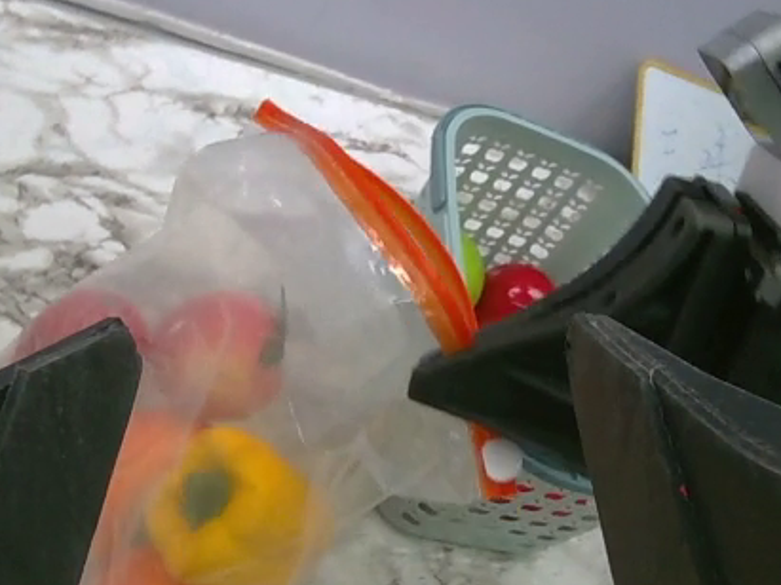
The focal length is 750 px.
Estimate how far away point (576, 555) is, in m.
0.551
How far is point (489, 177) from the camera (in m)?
0.588
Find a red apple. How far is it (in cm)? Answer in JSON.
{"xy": [517, 285], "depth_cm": 60.4}
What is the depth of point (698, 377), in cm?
10.7
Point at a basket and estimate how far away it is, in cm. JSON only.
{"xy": [546, 202], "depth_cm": 61.1}
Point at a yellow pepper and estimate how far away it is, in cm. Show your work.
Location: (234, 523)
Endpoints: (178, 580), (285, 462)
Size in pixels = √((285 - 178)² + (580 - 462)²) = 159 px
Actual size ≈ 7.0 cm
Depth = focal length × actual size / size in pixels = 750 × 7.0 / 159 = 33.0 cm
